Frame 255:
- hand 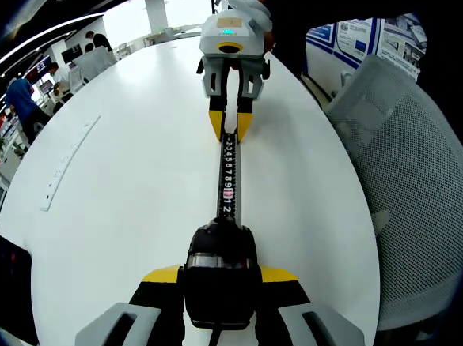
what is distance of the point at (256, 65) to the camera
Roughly 197 millimetres.
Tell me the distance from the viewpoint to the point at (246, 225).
Roughly 179 millimetres.
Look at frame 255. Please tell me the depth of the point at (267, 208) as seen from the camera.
Roughly 191 millimetres.
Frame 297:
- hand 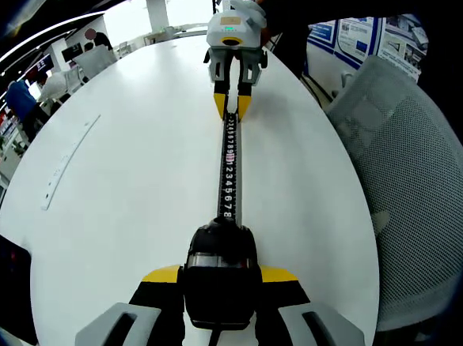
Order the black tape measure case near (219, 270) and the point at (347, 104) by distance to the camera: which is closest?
The black tape measure case near (219, 270).
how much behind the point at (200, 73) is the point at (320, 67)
Roughly 1436 millimetres.
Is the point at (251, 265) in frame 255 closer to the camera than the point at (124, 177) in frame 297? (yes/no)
Yes.
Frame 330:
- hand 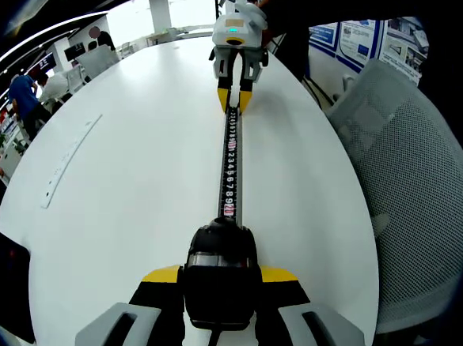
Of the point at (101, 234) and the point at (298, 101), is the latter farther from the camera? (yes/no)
Yes.
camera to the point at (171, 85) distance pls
Roughly 417 millimetres.
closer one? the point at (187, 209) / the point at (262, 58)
The point at (187, 209).
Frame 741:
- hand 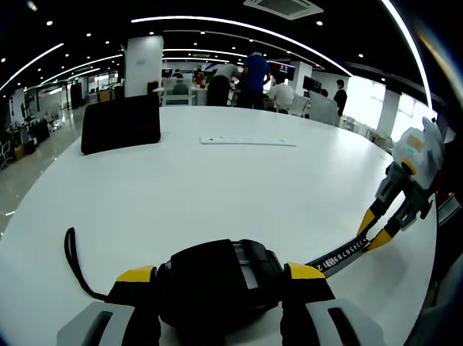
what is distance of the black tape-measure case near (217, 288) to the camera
Roughly 61 millimetres.
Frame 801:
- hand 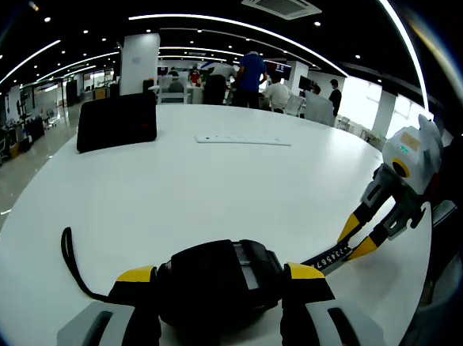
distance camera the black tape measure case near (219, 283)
Roughly 64 millimetres.
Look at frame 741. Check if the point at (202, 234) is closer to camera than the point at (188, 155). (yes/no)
Yes.
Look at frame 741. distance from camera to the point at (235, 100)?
Roughly 3130 millimetres.
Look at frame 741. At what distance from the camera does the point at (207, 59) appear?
Roughly 5462 millimetres.
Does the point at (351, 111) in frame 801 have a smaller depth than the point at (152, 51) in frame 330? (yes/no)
No.
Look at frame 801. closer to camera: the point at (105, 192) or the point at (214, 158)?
The point at (105, 192).
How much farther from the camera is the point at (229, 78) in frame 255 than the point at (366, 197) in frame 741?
113 millimetres.
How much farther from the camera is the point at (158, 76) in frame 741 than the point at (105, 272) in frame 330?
3986 millimetres.
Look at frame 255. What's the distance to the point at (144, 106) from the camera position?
Roughly 347 millimetres.
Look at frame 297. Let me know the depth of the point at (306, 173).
Roughly 222 millimetres.
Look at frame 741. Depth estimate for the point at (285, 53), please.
Roughly 4936 millimetres.
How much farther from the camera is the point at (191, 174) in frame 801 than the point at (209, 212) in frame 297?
95 millimetres.
